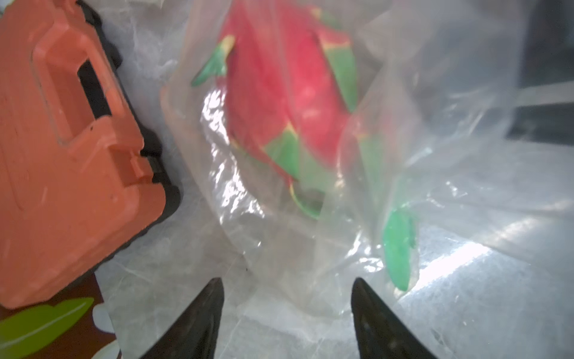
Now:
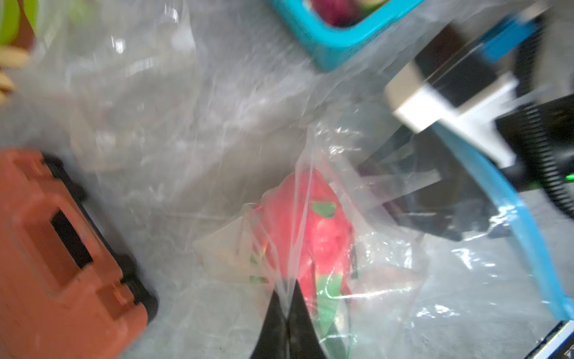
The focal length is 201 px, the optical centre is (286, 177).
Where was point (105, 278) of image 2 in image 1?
[123, 138]
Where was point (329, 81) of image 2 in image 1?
out of view
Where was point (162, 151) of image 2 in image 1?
[210, 12]
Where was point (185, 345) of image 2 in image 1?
[205, 254]
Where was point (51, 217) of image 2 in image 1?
[79, 68]
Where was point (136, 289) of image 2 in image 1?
[157, 168]
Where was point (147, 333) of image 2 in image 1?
[164, 229]
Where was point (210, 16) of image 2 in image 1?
out of view
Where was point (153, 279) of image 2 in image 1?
[179, 169]
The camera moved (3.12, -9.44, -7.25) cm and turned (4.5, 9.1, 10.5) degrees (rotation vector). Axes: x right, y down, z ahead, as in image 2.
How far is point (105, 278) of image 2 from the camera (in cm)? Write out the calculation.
In image 1: (123, 138)
Lens distortion: small, but non-square pixels can throw off triangulation
Estimated depth ~ 22.1 cm
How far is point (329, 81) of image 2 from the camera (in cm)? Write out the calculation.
In image 1: out of view, so can't triangulate
Estimated depth ~ 27.2 cm
